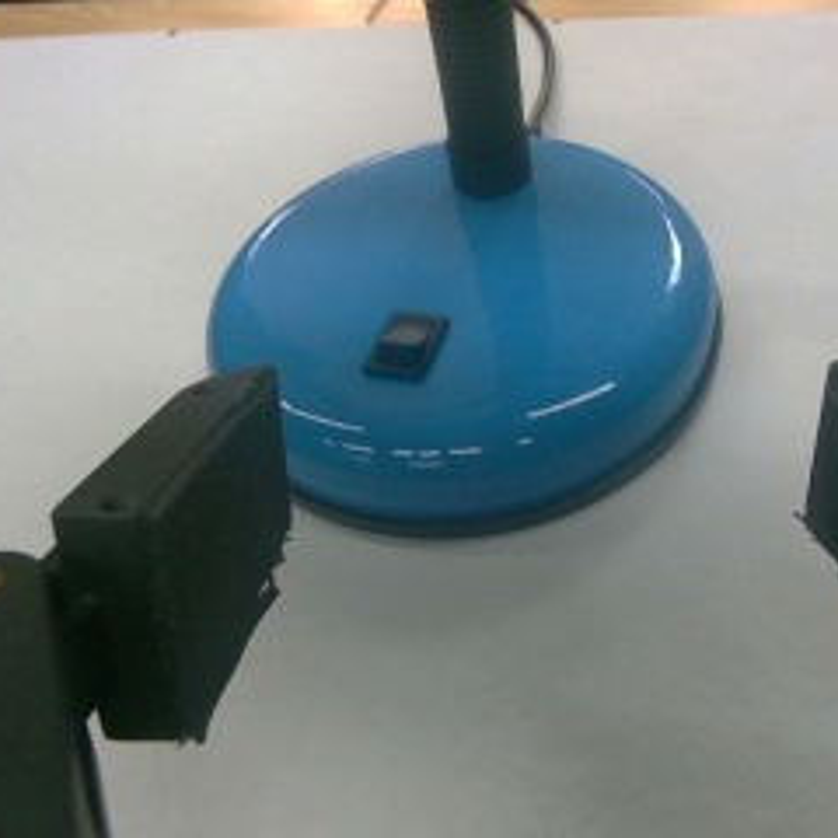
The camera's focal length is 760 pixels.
need width of the small black switch
Answer: 14 mm
